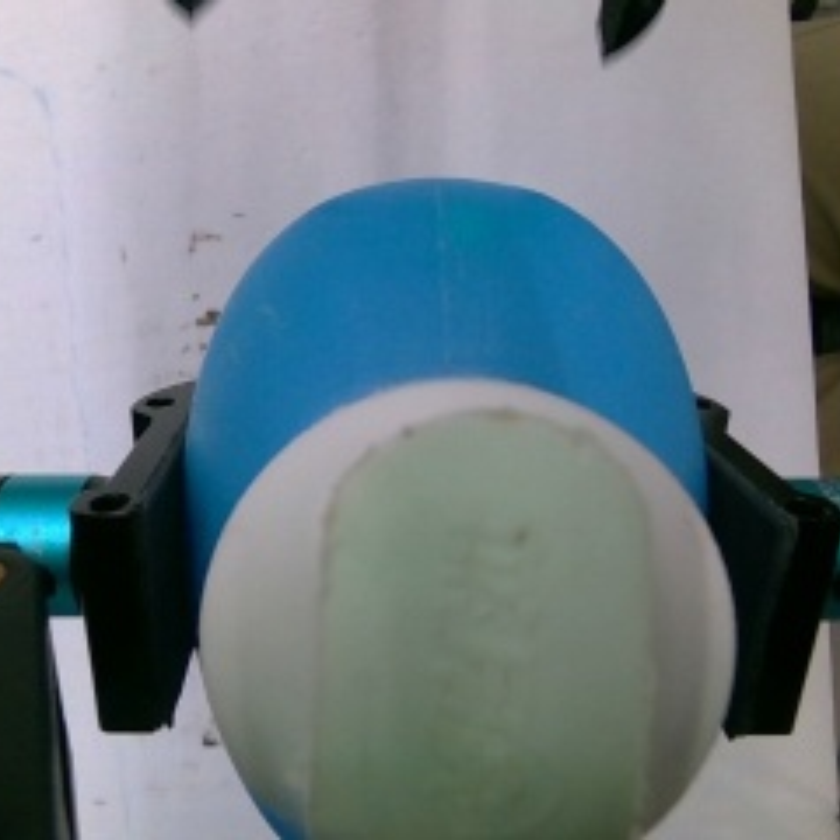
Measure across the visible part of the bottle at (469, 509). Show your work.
Real size ≈ 5.5 cm
Edge pixels: (190, 509), (698, 509)
Size in pixels = 698 - 190 = 508 px
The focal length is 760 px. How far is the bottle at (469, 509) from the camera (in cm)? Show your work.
Depth = focal length * real size / size in pixels = 760 * 5.5 / 508 = 8.2 cm
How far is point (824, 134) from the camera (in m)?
0.423
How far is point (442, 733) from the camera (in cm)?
6.2
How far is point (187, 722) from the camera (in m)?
0.325
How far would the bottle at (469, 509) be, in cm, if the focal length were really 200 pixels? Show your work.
Depth = focal length * real size / size in pixels = 200 * 5.5 / 508 = 2.2 cm
